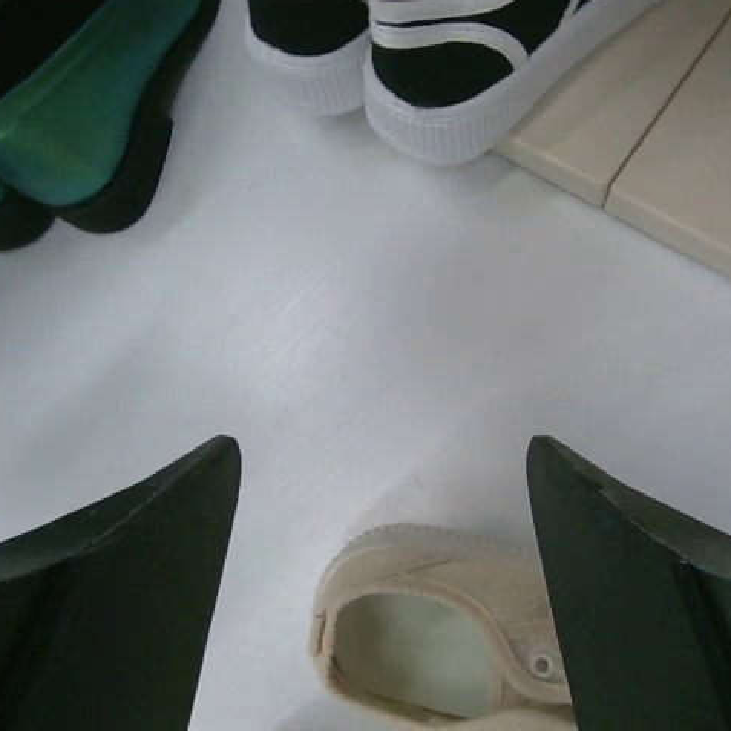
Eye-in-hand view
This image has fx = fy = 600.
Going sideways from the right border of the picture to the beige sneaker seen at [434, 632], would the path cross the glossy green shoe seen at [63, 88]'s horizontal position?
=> No.
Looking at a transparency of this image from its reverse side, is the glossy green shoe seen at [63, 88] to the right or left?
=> Right.
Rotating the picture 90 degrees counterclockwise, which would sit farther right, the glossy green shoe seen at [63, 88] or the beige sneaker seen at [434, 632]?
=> The beige sneaker.
